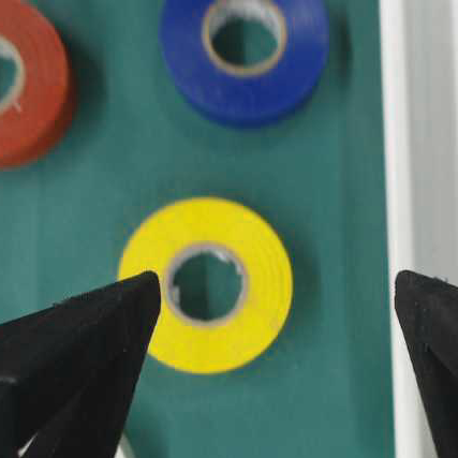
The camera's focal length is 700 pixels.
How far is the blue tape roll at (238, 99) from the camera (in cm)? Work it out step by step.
Real span ≈ 6.9 cm
Edges: (166, 63), (325, 63)
Apparent span = 325 - 166 = 159 px
Distance from the camera = focal length · real span / apparent span = 700 · 6.9 / 159 = 30.4 cm
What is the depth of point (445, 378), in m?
0.130
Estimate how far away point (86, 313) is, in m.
0.119
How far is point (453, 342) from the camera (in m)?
0.115
